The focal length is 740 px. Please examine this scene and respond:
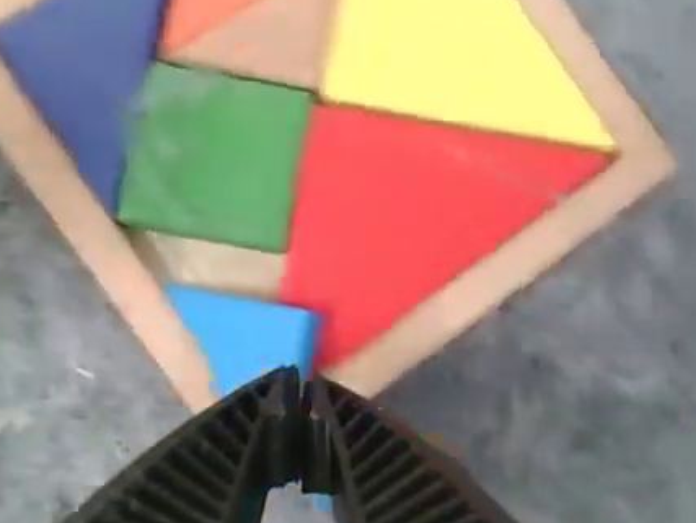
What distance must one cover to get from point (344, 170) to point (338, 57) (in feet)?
0.083

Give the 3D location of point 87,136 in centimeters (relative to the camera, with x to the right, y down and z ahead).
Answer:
(-5.7, -2.8, 16.2)

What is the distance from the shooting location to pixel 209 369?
0.157m

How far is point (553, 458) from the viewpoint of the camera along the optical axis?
0.172 m

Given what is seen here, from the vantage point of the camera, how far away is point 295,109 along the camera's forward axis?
16.6 centimetres

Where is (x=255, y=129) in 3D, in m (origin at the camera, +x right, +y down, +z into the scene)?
(-0.021, -0.030, 0.166)

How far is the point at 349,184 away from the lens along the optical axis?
6.52 inches

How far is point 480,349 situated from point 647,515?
0.055 m

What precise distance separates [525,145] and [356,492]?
98 mm

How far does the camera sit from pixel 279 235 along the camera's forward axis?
0.164m

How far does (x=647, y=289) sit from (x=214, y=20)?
0.388ft

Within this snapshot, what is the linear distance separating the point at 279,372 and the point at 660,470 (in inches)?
4.04

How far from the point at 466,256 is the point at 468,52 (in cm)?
4.6

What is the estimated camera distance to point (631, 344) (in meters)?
0.176

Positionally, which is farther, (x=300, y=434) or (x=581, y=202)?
(x=581, y=202)

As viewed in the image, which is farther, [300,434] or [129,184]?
[129,184]

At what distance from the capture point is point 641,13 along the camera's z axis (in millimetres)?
184

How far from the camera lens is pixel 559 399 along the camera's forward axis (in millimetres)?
173

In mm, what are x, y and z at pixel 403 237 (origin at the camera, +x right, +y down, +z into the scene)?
(12, -5, 165)

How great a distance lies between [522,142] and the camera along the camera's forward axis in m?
0.168

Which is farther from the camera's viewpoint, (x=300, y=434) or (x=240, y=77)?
(x=240, y=77)
